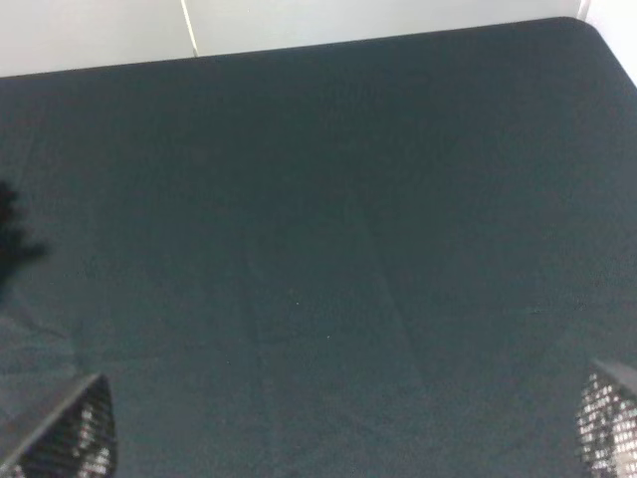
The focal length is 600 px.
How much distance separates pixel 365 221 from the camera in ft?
1.609

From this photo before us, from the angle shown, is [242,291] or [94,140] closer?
[242,291]

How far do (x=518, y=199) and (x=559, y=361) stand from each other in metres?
0.150

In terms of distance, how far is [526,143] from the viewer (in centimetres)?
54.0

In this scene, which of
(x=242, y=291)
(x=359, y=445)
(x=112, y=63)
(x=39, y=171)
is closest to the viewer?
(x=359, y=445)

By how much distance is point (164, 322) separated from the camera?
1.438ft

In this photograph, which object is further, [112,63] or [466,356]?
[112,63]

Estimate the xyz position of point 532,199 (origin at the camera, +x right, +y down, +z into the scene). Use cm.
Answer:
(17.8, -3.5, 49.4)

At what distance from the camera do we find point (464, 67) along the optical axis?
0.625 m

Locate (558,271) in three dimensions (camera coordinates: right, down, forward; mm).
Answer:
(179, 21, 446)

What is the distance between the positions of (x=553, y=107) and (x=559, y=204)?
0.428ft

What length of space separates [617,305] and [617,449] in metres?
0.356

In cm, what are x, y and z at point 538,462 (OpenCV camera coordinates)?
(13.1, 12.9, 35.7)

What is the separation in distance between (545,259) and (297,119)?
268 mm

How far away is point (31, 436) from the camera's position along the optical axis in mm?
90

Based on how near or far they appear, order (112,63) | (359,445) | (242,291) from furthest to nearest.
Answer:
(112,63) → (242,291) → (359,445)

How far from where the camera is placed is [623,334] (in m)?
0.409

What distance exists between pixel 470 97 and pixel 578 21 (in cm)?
18.8

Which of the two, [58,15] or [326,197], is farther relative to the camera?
[58,15]

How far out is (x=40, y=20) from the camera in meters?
0.643

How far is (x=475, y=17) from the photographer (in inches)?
26.44

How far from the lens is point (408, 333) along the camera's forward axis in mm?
419

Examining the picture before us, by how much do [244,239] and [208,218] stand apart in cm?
4.1
